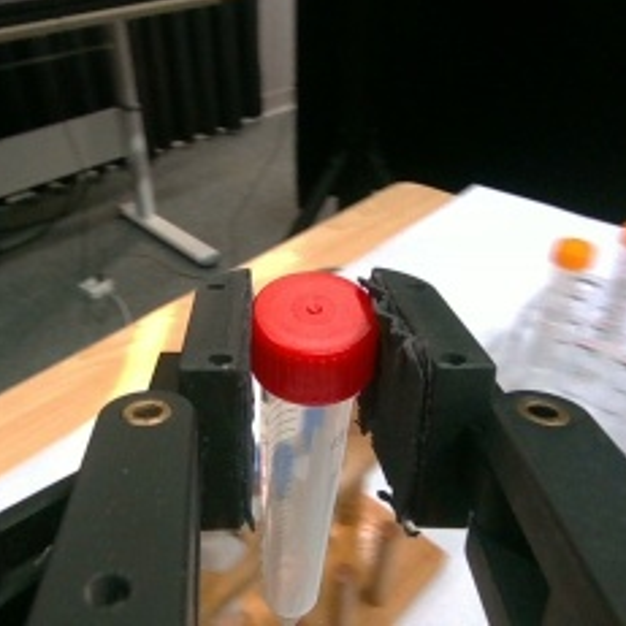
### Which would a tape measure from the camera show a bigger reading for, the orange cap at (573, 253) or the red cap at (315, 326)?
[A] the orange cap
[B] the red cap
[A] the orange cap

### To put a marker next to the red cap at (315, 326) on the side nearest the orange cap at (573, 253), should it go on the right or left of the red cap at (315, 326) in the photo?
[A] right
[B] left
[A] right

### Once the picture is given a quarter turn to the left, is the orange cap at (573, 253) positioned higher or lower than the red cap at (315, 326)?
[A] lower
[B] higher
[B] higher

